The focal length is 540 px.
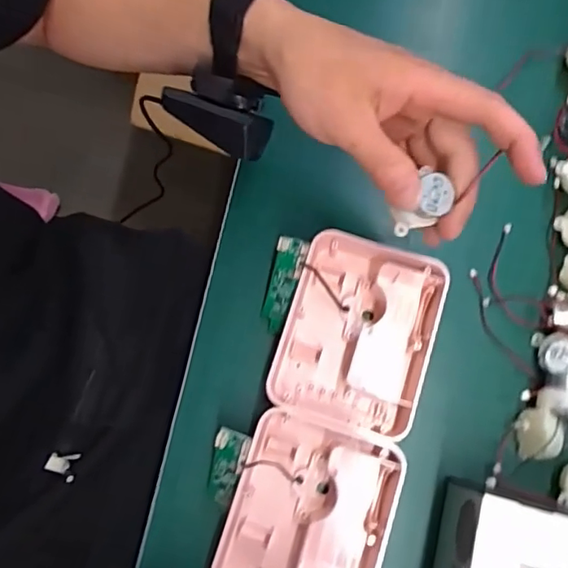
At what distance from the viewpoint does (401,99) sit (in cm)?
29.0

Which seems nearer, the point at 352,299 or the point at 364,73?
the point at 364,73

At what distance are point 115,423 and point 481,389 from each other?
0.317 m

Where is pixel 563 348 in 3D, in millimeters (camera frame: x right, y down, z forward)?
(191, 44, 369)

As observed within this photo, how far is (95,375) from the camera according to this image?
0.503 meters

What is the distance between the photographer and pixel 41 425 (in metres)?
0.485

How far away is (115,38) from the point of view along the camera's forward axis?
36.4cm

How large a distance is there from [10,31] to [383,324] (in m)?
1.050

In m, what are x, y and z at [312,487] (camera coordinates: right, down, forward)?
(0.020, 0.141, 0.377)

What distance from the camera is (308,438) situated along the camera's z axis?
1.263 ft

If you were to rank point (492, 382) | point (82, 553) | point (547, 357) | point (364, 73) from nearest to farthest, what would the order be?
point (364, 73) → point (547, 357) → point (492, 382) → point (82, 553)

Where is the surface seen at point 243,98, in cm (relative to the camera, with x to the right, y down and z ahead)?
(-2.5, -11.4, 33.3)

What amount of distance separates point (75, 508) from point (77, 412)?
8.0 centimetres

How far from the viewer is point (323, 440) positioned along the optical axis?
0.384 m

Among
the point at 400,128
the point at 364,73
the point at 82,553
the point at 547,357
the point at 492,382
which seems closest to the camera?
the point at 364,73

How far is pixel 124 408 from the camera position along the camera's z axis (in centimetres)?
49.5

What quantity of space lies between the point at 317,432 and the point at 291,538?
0.072 m

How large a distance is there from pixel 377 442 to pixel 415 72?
22.2cm

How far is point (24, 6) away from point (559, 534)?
46.88 inches

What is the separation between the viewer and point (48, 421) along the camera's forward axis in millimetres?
486

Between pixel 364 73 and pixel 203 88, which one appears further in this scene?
pixel 203 88

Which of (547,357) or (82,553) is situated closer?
(547,357)

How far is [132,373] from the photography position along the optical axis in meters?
0.505
